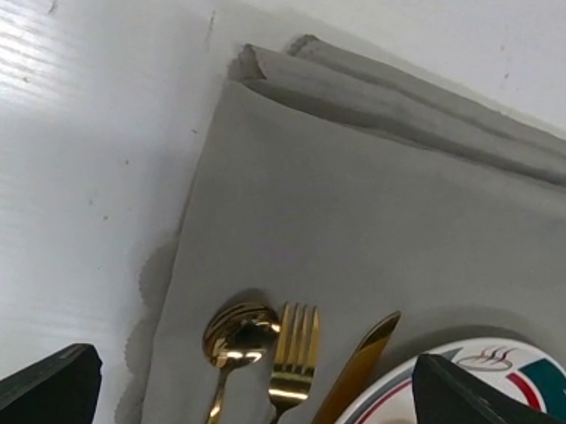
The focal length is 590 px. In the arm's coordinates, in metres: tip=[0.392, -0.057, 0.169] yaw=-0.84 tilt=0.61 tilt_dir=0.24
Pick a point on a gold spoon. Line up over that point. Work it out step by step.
Gold spoon: at (241, 332)
Going straight down, the gripper lands at: (169, 226)
Error right in the picture ≈ 0.029 m
Error up in the picture ≈ -0.050 m
Picture right, in the arm's axes = (cos(yaw), sin(yaw)) = (cos(-0.84), sin(-0.84)) = (0.667, -0.745)
Picture up, in the arm's axes = (-sin(yaw), cos(yaw)) = (0.745, 0.667)
Move = error right × picture right + error up × picture up = 0.029 × (0.667, -0.745) + (-0.050) × (0.745, 0.667) = (-0.018, -0.055) m
New position = tip + move = (0.392, -0.057) + (-0.018, -0.055) = (0.374, -0.112) m
Distance to move = √((-0.018)² + (-0.055)²) = 0.058 m
Already lined up (within 0.02 m)? 0.058 ≥ 0.02, so no
